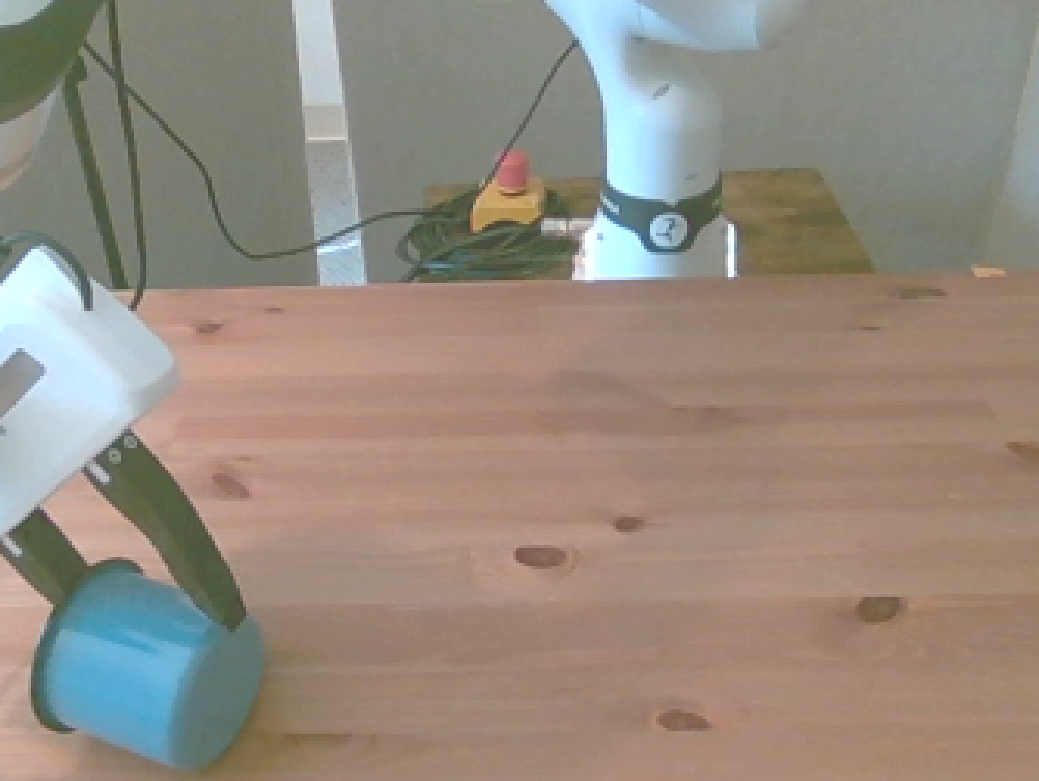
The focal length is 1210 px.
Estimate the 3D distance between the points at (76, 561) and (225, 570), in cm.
9.1
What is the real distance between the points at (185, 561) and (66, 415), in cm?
8.2
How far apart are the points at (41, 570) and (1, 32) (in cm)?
25.0
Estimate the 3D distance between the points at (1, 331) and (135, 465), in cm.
7.9
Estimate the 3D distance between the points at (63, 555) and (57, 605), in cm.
2.4
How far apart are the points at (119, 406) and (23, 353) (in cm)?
4.8
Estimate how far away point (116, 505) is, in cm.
52.7
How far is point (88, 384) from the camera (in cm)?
48.7
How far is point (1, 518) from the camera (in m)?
0.551
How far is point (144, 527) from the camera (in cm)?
52.8
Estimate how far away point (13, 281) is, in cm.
49.0
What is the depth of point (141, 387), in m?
0.490
